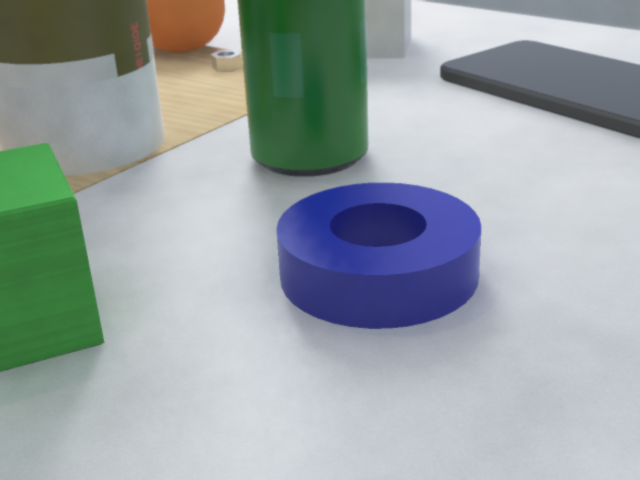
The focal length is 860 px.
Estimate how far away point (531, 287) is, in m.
0.280
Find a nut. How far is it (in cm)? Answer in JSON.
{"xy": [226, 60], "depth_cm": 50.6}
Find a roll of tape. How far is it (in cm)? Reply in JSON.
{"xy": [379, 274], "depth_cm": 25.4}
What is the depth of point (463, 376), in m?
0.240
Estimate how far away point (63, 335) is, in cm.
25.4
